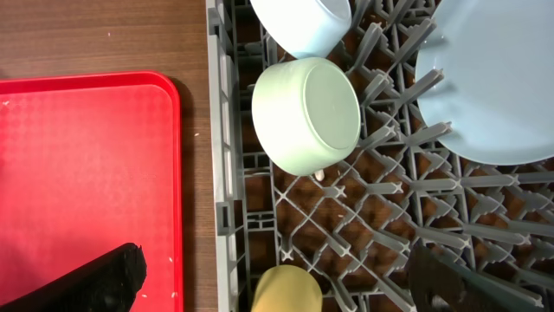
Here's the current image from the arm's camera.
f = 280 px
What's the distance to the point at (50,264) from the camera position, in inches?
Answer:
About 14 inches
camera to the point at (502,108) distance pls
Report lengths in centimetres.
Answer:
About 25 centimetres
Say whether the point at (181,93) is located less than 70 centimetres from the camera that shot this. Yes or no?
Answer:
Yes
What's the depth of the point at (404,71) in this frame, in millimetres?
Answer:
About 349 millimetres
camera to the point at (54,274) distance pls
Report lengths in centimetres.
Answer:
About 34 centimetres
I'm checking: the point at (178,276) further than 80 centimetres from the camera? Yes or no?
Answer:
No
